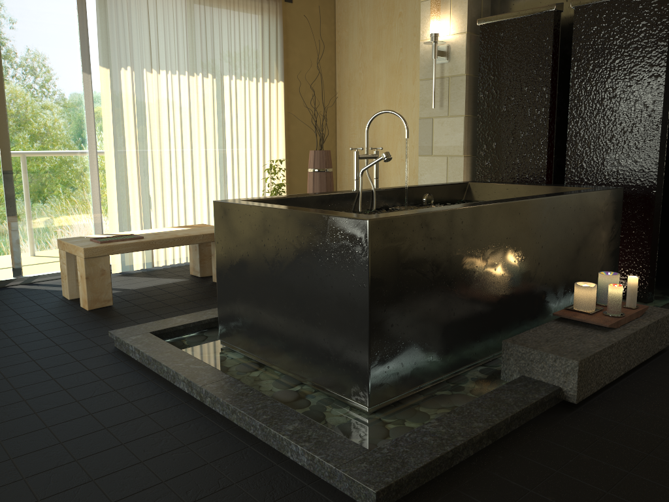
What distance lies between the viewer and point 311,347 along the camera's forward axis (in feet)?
7.73

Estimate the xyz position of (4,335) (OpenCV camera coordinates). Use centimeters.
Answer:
(-180, 51, 317)

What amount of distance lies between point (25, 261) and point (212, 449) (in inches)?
125

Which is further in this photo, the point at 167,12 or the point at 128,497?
the point at 167,12

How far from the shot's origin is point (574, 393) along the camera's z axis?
219 cm

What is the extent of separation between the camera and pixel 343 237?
7.01ft

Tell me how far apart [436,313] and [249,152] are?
345 cm

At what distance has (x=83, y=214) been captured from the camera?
15.2ft

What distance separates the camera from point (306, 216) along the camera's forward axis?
7.49 feet

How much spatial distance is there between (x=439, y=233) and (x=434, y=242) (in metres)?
0.05

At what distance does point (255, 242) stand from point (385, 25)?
11.8 ft

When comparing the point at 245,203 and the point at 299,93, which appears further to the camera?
the point at 299,93

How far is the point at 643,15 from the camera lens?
11.4 ft

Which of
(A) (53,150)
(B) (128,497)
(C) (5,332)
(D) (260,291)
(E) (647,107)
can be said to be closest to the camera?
(B) (128,497)

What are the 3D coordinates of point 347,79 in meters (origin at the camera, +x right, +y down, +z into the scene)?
(0.14, -1.65, 5.87)

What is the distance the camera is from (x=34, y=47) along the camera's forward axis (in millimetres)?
4268

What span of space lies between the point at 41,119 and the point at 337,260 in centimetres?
326

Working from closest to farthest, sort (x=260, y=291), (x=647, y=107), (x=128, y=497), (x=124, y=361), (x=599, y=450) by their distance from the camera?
(x=128, y=497), (x=599, y=450), (x=260, y=291), (x=124, y=361), (x=647, y=107)

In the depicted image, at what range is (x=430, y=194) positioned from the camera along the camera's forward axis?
3.75m

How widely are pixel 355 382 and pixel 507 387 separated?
59 cm

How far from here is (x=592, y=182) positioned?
3.83 m

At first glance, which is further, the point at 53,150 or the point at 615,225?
the point at 53,150

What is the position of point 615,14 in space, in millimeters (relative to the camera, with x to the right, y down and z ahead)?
(1749, -1417, 3610)
